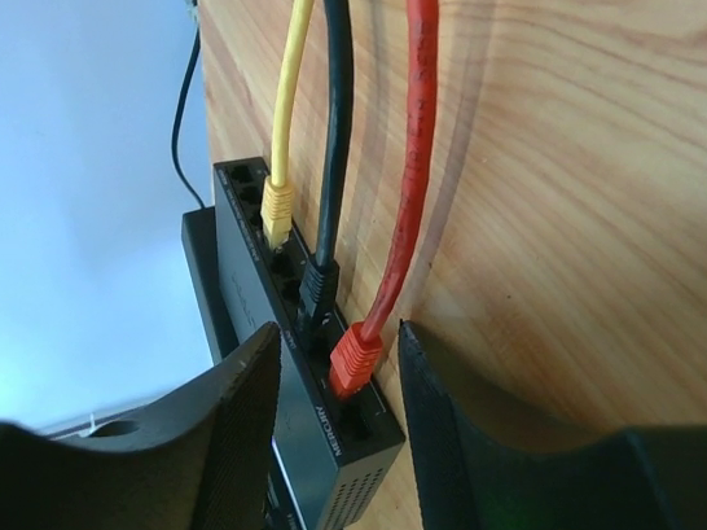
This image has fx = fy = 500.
Query: So is pixel (114, 244) further from the camera than 28 cm, would you say?
Result: Yes.
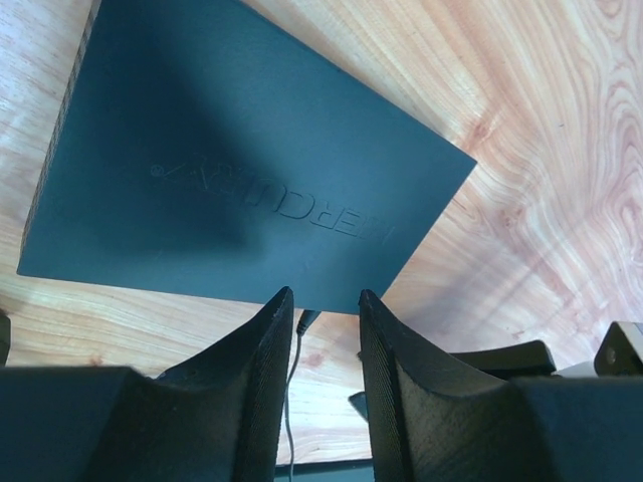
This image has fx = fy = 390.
Query: So is pixel (447, 296) further from the camera than 20 cm, would you say?
Result: Yes.
